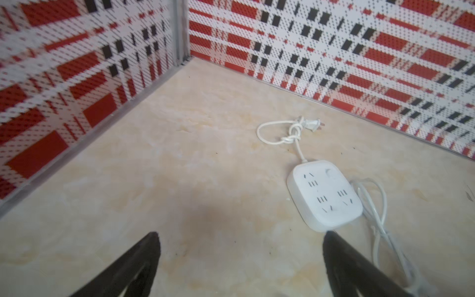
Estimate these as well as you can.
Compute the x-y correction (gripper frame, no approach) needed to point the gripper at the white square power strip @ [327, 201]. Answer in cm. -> Shift 13.2cm to the right and 9.4cm down.
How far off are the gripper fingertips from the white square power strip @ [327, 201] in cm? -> It's 20.7cm.
